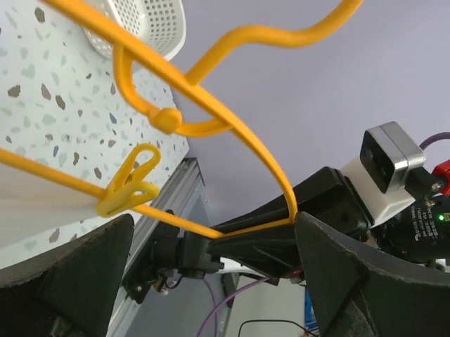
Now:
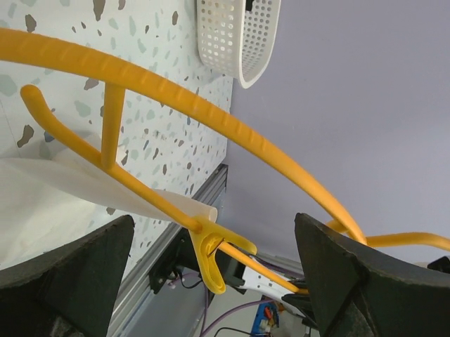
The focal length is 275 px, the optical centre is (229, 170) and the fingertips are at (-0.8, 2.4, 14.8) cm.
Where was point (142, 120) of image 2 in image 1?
[37, 126]
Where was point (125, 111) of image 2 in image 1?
[4, 119]
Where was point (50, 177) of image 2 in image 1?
out of view
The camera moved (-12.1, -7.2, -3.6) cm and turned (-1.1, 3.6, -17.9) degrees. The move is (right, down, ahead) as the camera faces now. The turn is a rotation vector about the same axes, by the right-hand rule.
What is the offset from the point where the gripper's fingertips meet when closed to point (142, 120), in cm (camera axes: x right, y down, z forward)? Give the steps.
Match in image 1: (37, 126)
Lens distortion: small
With the camera's turn undone = (37, 126) rotated by (1.1, -3.6, 17.9) degrees = (35, 56)
Disparity in x = 35 − 142 = -107 px
Pixels from centre = 35 − 229 = -194 px
Depth = (focal length × move right − pixels from centre × move ahead) / disparity = (275 × (-12.1) − (-194) × (-3.6)) / (-107) = (-3327.5 − 698.4) / (-107) = -4025.9 / (-107) = 37.6 cm
Right of the camera = (x − centre x) × depth / focal length = (142 − 229) × 37.6 / 275 = -11.9 cm
Down from the camera = (y − centre y) × depth / focal length = (120 − 170) × 37.6 / 275 = -6.8 cm
Offset = (right, down, depth) − fingertips = (-11.9, -6.8, 37.6) − (-0.8, 2.4, 14.8) = (-11.1, -9.2, 22.8) cm
Would the fingertips close on that exact spot? no
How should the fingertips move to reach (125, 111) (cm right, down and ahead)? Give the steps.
Match in image 1: (4, 119)
Lens distortion: small
With the camera's turn undone = (4, 119) rotated by (1.1, -3.6, 17.9) degrees = (2, 37)
Disparity in x = 2 − 125 = -123 px
Pixels from centre = 2 − 229 = -227 px
Depth = (focal length × move right − pixels from centre × move ahead) / disparity = (275 × (-12.1) − (-227) × (-3.6)) / (-123) = (-3327.5 − 817.2) / (-123) = -4144.7 / (-123) = 33.7 cm
Right of the camera ≈ -12.8 cm
Down from the camera ≈ -7.4 cm
Offset = (right, down, depth) − fingertips = (-12.8, -7.4, 33.7) − (-0.8, 2.4, 14.8) = (-12.0, -9.8, 18.9) cm
Would the fingertips close on that exact spot? no
